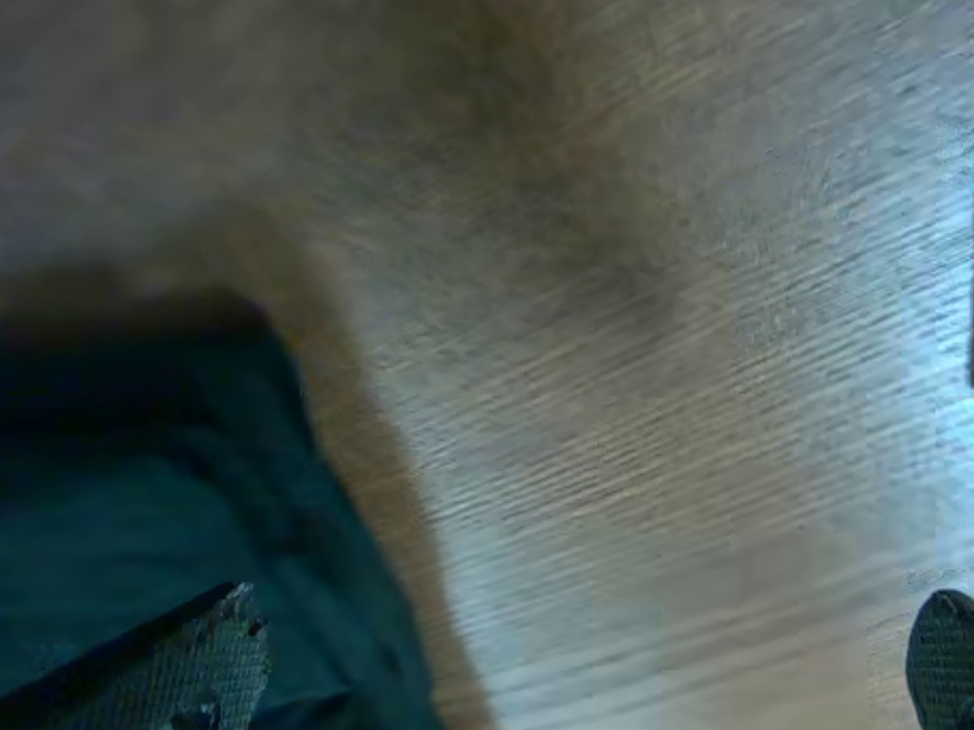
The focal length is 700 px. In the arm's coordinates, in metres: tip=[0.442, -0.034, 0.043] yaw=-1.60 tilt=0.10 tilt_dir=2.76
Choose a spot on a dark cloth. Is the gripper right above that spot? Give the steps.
Dark cloth: at (125, 484)
Where the gripper would land: (595, 421)
Offset right in the image: about -0.097 m
Offset up in the image: about -0.014 m
Image right, in the arm's axes = (cos(yaw), sin(yaw)) = (cos(-1.60), sin(-1.60)) = (-0.029, -1.000)
Image up, in the arm's axes = (-sin(yaw), cos(yaw)) = (1.000, -0.029)
Move = offset right * image right + offset up * image up = -0.097 * (-0.029, -1.000) + (-0.014) * (1.000, -0.029) = (-0.011, 0.097) m
New position = tip + move = (0.442, -0.034) + (-0.011, 0.097) = (0.431, 0.063) m
Length of the move = sqrt((-0.011)^2 + 0.097^2) = 0.098 m
Lined up (within 0.02 m)? 0.098 >= 0.02, so no
